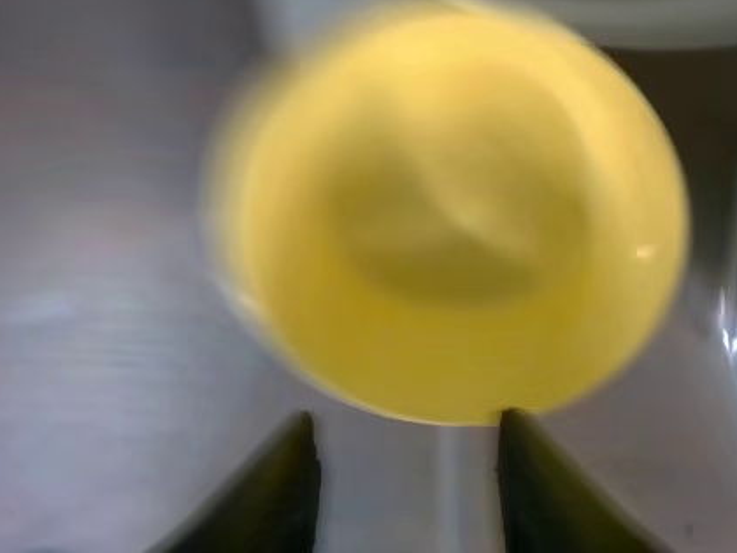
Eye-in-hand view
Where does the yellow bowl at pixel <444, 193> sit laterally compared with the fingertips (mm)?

Right: 11 mm.

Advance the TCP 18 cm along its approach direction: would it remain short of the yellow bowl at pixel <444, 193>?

Nope.

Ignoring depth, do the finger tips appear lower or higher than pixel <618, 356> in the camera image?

Lower.

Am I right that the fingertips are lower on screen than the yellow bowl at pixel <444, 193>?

Yep.

